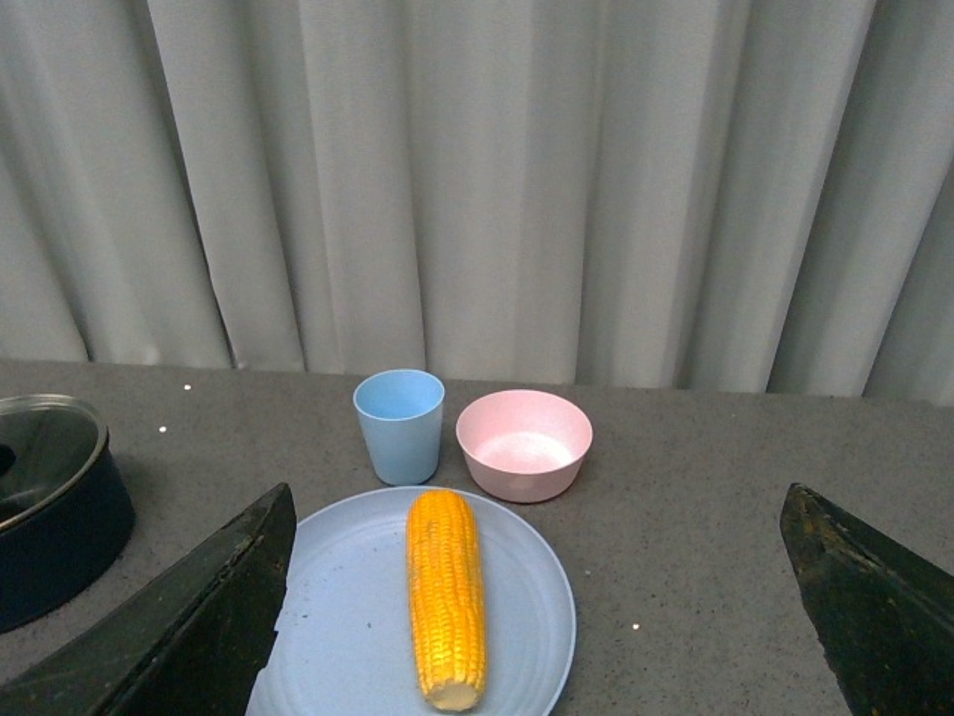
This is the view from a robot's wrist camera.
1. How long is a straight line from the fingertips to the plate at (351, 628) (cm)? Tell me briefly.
35.5 centimetres, roughly.
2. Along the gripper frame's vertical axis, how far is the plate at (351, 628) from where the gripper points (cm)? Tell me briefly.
Move the gripper 28.9 centimetres down.
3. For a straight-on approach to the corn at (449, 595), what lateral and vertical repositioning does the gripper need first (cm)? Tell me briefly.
2.7 centimetres left and 24.3 centimetres down, roughly.
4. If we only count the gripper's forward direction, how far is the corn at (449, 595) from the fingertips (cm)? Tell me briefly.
17.5 centimetres forward.
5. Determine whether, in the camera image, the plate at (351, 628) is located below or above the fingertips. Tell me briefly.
In the camera image, the plate at (351, 628) is below the fingertips.
